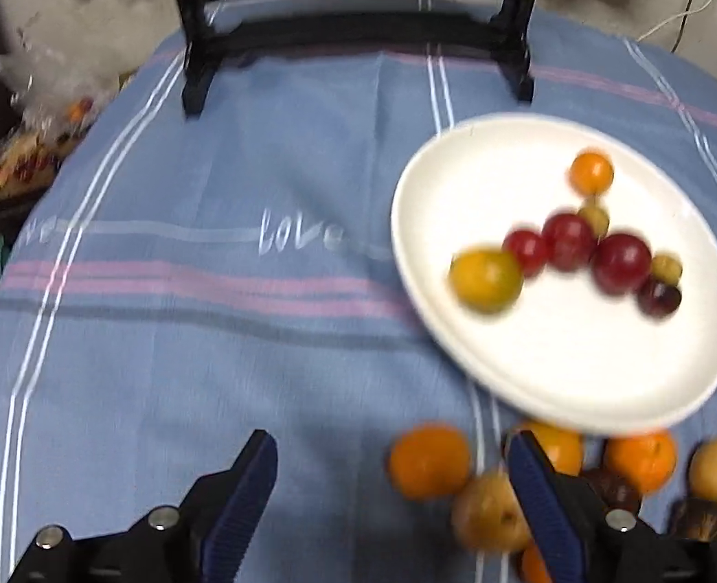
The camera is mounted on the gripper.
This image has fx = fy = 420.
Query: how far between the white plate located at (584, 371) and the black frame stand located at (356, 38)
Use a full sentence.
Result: A string stretched from the white plate located at (584, 371) to the black frame stand located at (356, 38) would measure 38.9 centimetres.
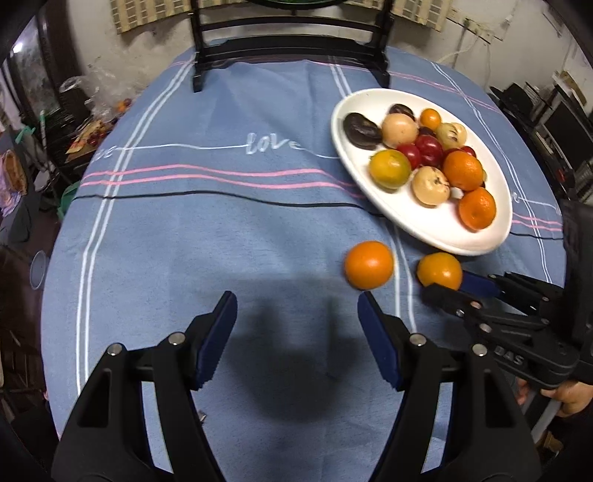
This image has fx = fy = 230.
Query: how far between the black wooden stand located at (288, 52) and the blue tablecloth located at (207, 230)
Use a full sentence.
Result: A string stretched from the black wooden stand located at (288, 52) to the blue tablecloth located at (207, 230) would measure 37.0 centimetres.
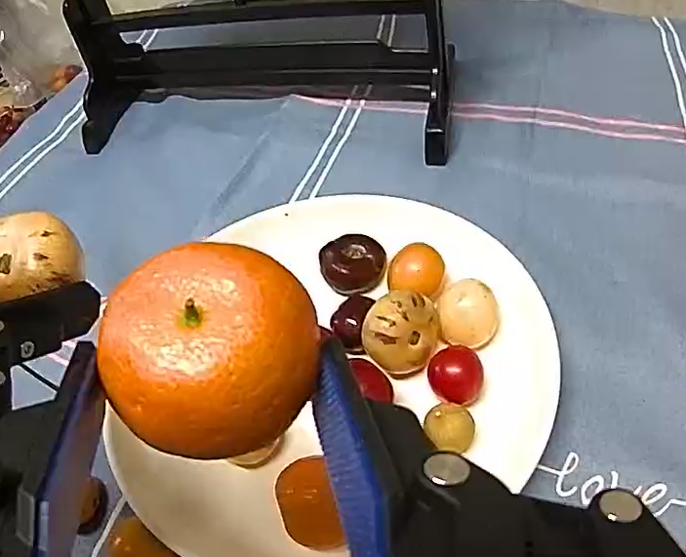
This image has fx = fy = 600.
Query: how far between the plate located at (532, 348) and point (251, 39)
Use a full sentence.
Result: A string stretched from the plate located at (532, 348) to point (251, 39) would measure 49.9 centimetres.
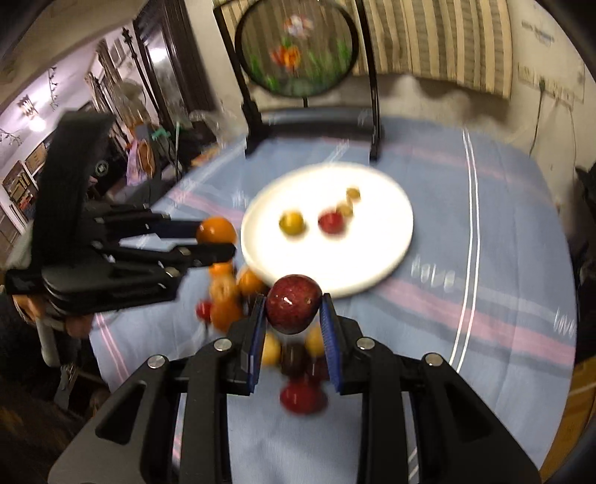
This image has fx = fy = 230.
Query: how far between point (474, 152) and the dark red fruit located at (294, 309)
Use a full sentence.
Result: A string stretched from point (474, 152) to the dark red fruit located at (294, 309) would measure 54.3 centimetres.
